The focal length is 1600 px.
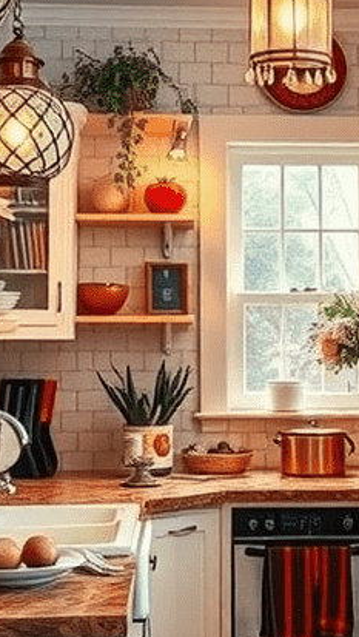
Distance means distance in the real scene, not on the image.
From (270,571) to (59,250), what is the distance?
1422 mm

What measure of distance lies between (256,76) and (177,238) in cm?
267

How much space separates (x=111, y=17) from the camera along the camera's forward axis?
636 centimetres

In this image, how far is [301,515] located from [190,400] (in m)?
0.90

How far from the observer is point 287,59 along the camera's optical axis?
145 inches

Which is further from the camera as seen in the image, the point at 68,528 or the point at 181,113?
the point at 181,113

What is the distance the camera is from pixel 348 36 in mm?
6421

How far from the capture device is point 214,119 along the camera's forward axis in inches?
251

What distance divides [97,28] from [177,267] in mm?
1012

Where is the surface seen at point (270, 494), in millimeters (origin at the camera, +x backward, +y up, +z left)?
(-5673, -616, -321)

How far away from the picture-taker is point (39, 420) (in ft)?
20.2

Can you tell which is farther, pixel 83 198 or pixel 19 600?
pixel 83 198

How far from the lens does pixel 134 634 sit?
4.80m

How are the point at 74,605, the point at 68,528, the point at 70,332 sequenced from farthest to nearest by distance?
1. the point at 70,332
2. the point at 68,528
3. the point at 74,605

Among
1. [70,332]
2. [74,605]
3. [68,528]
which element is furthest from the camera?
[70,332]

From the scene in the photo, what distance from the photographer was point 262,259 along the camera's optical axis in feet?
21.4

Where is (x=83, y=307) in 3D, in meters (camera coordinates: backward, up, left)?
(-6.23, 0.04, 0.37)

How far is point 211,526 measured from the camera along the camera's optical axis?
18.8ft

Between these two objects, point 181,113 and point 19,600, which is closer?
point 19,600

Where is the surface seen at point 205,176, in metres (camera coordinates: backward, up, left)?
(-6.39, 0.57, -0.10)

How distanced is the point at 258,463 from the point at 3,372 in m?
1.07

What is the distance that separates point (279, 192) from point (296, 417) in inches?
36.3

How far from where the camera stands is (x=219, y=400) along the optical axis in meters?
6.41
